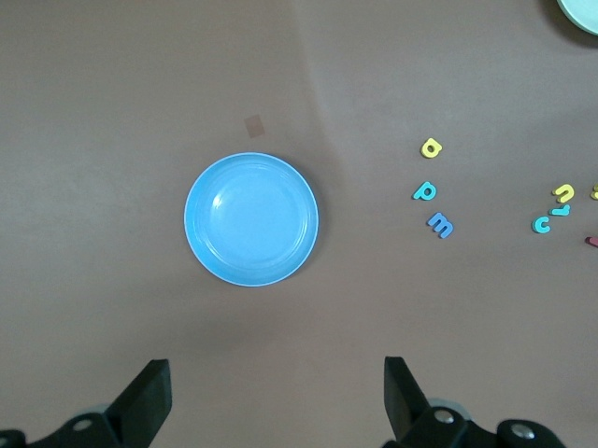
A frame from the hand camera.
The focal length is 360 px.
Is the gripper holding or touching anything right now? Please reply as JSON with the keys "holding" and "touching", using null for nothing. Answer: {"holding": null, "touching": null}
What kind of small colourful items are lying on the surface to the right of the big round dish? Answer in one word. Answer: Letters
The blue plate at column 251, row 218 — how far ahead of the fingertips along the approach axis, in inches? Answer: 15.4 inches
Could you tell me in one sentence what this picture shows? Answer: A bright blue plate and several small colourful letters lie on a plain grey-brown surface, with two black gripper fingers at the bottom and part of a pale turquoise round object in the top right corner.
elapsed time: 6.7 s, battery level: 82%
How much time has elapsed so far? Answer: 6.7 s
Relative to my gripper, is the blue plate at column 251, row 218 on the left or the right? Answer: left
